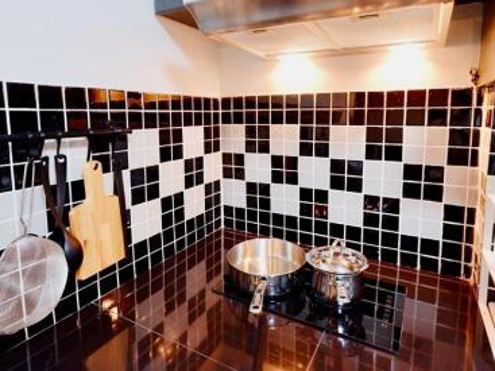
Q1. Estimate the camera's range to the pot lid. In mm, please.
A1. 899 mm from the camera.

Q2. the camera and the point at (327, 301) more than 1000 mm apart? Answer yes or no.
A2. No

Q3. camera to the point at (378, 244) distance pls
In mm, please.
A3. The depth is 1015 mm.

